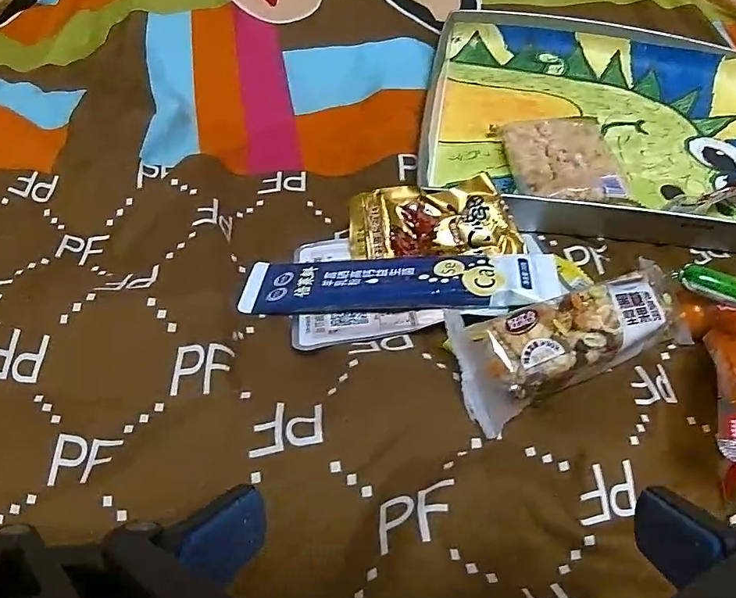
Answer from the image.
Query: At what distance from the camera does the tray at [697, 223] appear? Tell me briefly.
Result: That's 331 mm.
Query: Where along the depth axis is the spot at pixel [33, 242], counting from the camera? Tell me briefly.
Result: Depth: 323 mm.
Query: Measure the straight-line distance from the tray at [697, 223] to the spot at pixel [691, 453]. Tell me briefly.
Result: approx 164 mm
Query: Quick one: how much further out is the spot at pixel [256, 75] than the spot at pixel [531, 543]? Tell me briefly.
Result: It's 245 mm deeper.
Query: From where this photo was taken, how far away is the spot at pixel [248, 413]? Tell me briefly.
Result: The spot at pixel [248, 413] sits about 247 mm away.
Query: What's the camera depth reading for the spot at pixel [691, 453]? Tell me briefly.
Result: 244 mm.
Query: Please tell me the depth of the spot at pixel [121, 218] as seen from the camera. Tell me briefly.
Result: It's roughly 349 mm from the lens.
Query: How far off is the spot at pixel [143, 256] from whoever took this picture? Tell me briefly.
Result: About 321 mm.
